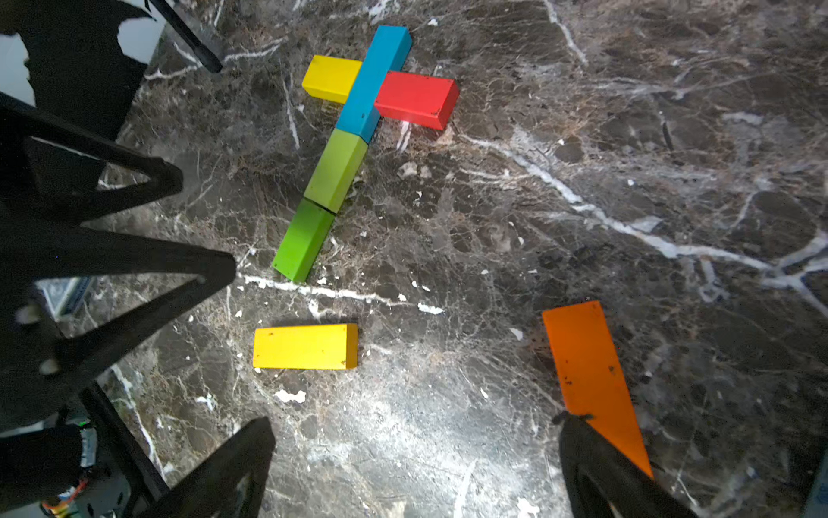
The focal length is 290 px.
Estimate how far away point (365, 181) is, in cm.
24.3
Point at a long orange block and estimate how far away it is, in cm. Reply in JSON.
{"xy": [591, 376], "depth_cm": 14.8}
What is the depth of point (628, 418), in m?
0.140
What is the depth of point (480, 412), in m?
0.178
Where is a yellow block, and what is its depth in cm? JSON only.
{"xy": [308, 346], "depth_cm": 21.7}
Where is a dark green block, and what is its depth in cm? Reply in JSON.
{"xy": [312, 222], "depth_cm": 23.9}
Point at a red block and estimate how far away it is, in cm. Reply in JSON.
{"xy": [418, 99], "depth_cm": 21.8}
